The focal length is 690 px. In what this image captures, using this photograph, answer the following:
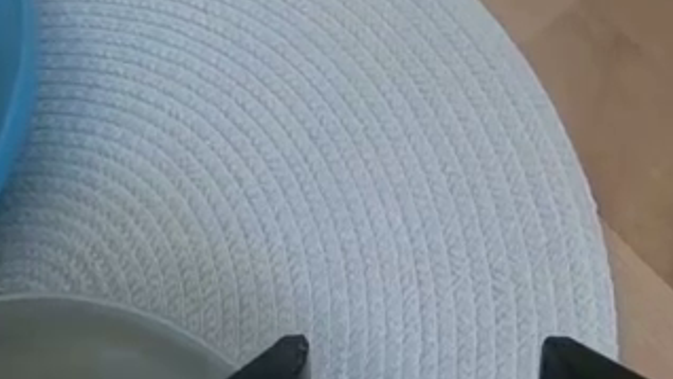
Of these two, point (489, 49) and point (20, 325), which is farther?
point (489, 49)

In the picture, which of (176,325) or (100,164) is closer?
(176,325)

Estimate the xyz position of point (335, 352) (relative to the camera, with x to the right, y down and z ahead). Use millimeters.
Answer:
(0, 47, 196)

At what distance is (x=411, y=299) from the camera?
198 mm

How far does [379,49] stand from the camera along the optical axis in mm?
233

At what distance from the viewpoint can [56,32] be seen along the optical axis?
0.259 meters

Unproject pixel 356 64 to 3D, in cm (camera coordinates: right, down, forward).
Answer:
(0.7, -4.1, 23.2)

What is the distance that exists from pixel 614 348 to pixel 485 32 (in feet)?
0.359

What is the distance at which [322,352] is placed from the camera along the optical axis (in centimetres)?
19.6

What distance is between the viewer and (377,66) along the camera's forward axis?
0.231 m

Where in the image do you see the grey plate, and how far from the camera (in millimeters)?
(49, 365), 202 millimeters

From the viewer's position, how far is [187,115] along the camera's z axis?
0.775 ft

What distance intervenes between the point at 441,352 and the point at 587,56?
4.20 inches

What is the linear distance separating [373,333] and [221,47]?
0.374ft

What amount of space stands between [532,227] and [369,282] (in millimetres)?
51

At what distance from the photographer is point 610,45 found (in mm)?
220

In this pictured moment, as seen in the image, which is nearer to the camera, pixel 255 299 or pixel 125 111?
pixel 255 299

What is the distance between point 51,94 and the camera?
0.250m
